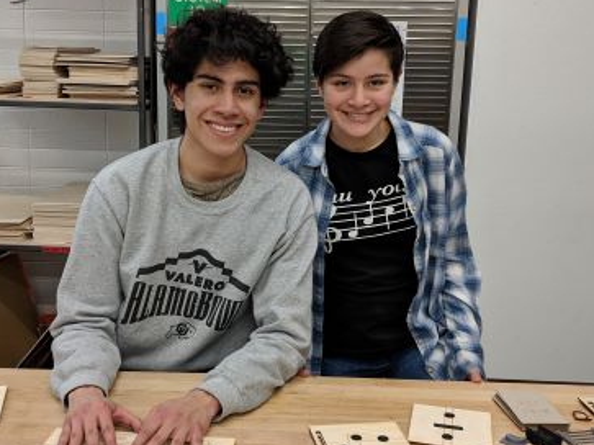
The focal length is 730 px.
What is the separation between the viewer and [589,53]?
2.63m

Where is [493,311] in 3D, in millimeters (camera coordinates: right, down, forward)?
(746, 339, 2826)

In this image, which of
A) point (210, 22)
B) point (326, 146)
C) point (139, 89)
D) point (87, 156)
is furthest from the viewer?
point (87, 156)

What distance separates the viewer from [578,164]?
2.71 metres

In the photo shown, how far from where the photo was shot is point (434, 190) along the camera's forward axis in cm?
166

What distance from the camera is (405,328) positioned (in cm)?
172

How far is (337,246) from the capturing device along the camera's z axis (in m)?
1.66

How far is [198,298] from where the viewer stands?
1.37 meters

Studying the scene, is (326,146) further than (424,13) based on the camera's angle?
No

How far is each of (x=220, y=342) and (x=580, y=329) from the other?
1.90 meters

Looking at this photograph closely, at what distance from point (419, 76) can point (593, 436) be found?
1.68 meters

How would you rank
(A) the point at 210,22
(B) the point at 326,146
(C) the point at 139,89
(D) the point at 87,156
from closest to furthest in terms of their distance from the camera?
1. (A) the point at 210,22
2. (B) the point at 326,146
3. (C) the point at 139,89
4. (D) the point at 87,156

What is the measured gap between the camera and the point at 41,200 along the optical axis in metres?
2.69

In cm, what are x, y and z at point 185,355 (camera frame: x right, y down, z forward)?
(-21, 25, 138)

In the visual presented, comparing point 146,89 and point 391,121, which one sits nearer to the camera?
point 391,121

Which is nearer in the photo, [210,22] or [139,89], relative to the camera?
[210,22]

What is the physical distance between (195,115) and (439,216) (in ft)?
2.03

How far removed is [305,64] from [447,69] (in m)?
0.50

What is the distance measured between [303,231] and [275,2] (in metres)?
1.38

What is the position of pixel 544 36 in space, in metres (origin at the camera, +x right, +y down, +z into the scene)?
(0.87, -0.65, 2.61)

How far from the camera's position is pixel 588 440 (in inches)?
45.0

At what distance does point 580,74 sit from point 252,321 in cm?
178

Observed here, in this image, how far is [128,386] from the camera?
126cm
